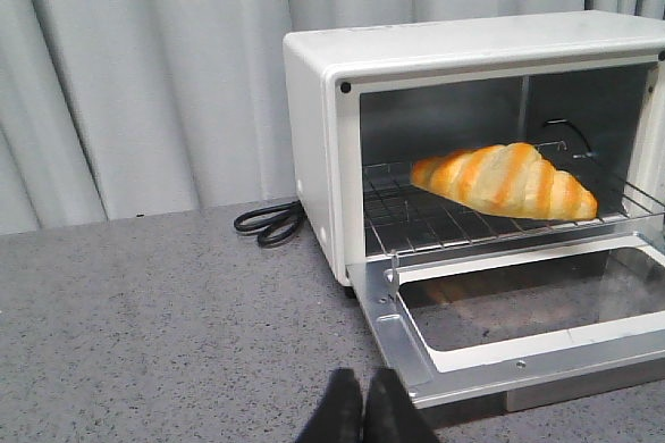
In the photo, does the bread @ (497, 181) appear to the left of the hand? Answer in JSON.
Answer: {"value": false}
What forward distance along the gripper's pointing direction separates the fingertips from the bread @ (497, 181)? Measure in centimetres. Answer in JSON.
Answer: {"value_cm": 33.2}
